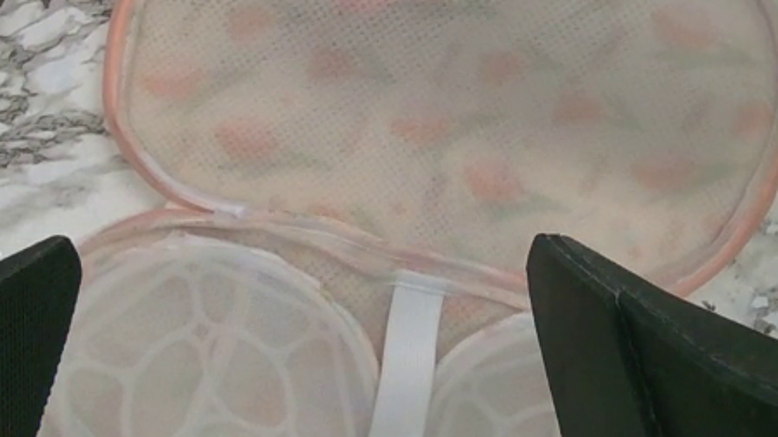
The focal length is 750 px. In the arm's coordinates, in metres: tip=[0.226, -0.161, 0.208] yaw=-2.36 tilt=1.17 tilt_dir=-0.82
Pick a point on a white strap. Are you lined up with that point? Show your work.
White strap: at (410, 342)
Spot straight below the gripper: (290, 321)
Offset right in the picture ≈ 0.051 m
Offset up in the picture ≈ -0.010 m
Picture right, in the arm's axes = (cos(yaw), sin(yaw)) = (cos(-2.36), sin(-2.36)) = (-0.710, -0.704)
Picture up, in the arm's axes = (-sin(yaw), cos(yaw)) = (0.704, -0.710)
Move = offset right · picture right + offset up · picture up = 0.051 · (-0.710, -0.704) + (-0.010) · (0.704, -0.710) = (-0.043, -0.029) m
Goal = tip + move = (0.226, -0.161) + (-0.043, -0.029) = (0.183, -0.190) m
Length of the move = √((-0.043)² + (-0.029)²) = 0.052 m
Lined up (within 0.02 m)? 0.052 ≥ 0.02, so no
